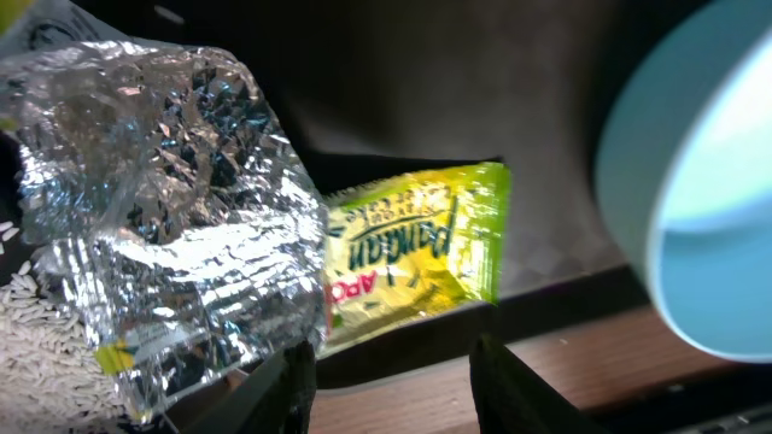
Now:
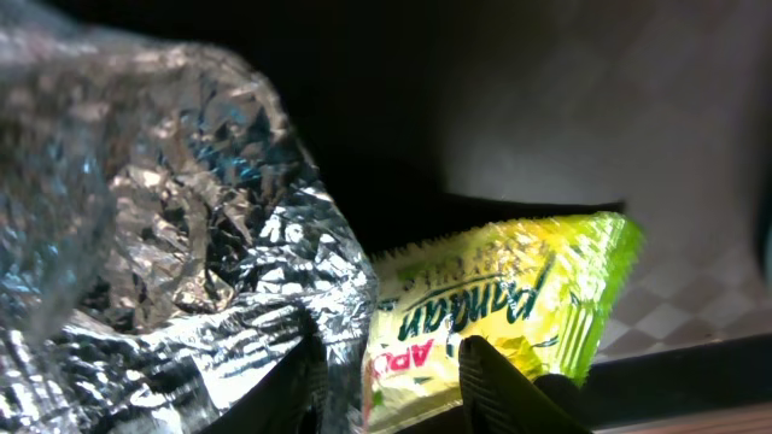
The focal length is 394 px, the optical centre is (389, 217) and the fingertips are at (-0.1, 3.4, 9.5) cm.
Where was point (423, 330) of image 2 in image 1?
[368, 262]
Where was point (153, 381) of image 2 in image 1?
[165, 296]
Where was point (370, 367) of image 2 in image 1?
[329, 291]
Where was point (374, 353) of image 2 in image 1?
[331, 278]
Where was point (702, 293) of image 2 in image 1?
[566, 233]
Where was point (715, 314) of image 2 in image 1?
[580, 250]
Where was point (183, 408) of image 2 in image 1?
[187, 322]
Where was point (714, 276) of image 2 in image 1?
[570, 218]
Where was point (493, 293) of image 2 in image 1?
[418, 232]
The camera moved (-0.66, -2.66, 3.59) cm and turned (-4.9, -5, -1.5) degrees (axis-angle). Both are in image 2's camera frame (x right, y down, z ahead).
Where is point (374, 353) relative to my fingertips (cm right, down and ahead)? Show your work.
Same point in image 1: (331, 278)
Lens distortion: small
Corrected for the turn = (331, 278) rotated by (4.9, 5, 1.5) degrees = (365, 242)
Disparity in y = 242 - 353 = -111 px
Pixels from centre = 242 - 217 = 25 px
Depth = (focal length · move down - pixels from centre · move ahead) / disparity = (394 · (-2.66) - 25 · 3.59) / (-111) = (-1048.04 - 89.75) / (-111) = -1137.79 / (-111) = 10.3 cm
Right of the camera = (x - centre x) · depth / focal length = (374 - 389) · 10.3 / 394 = -0.4 cm
Down from the camera = (y - centre y) · depth / focal length = (353 - 217) · 10.3 / 394 = 3.6 cm
From the fingertips = (right, down, depth) - fingertips = (-0.4, 3.6, 10.3) - (-0.1, 3.4, 9.5) = (-0.3, 0.2, 0.8) cm
Between the fingers? maybe
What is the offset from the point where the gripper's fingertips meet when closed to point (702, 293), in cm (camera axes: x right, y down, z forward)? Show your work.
Same point in image 1: (566, 233)
Lens distortion: small
Corrected for the turn = (566, 233) rotated by (4.9, 5, 1.5) degrees = (609, 205)
Disparity in x = 609 - 702 = -93 px
Pixels from centre = 609 - 389 = 220 px
Depth = (focal length · move right - pixels from centre · move ahead) / disparity = (394 · (-0.66) - 220 · 3.59) / (-93) = (-260.04 - 789.8) / (-93) = -1049.84 / (-93) = 11.3 cm
Right of the camera = (x - centre x) · depth / focal length = (702 - 389) · 11.3 / 394 = 9.0 cm
Down from the camera = (y - centre y) · depth / focal length = (293 - 217) · 11.3 / 394 = 2.2 cm
From the fingertips = (right, down, depth) - fingertips = (9.0, 2.2, 11.3) - (-0.1, 3.4, 9.5) = (9.1, -1.2, 1.8) cm
Between the fingers? no
